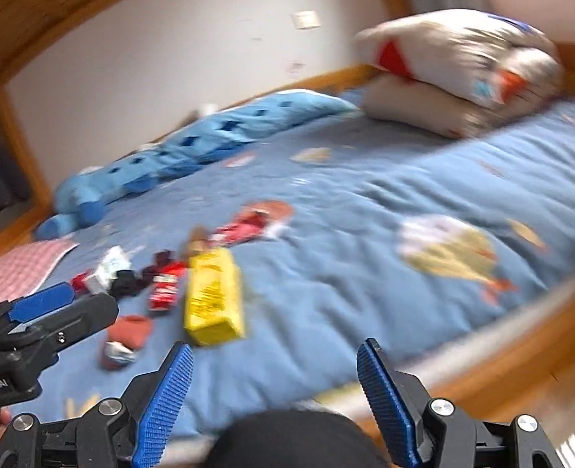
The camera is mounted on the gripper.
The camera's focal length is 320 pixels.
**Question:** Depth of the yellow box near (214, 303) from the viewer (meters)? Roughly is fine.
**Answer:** About 0.33 meters

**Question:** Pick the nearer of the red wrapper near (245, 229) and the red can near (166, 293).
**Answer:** The red can

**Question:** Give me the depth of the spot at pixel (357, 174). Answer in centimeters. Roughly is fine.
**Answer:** About 61 centimeters

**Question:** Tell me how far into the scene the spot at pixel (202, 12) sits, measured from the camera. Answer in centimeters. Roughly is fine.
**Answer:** About 117 centimeters

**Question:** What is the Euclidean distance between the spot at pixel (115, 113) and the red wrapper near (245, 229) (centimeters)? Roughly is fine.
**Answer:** About 120 centimeters

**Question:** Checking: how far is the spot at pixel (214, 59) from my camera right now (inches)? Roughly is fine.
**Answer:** About 50 inches

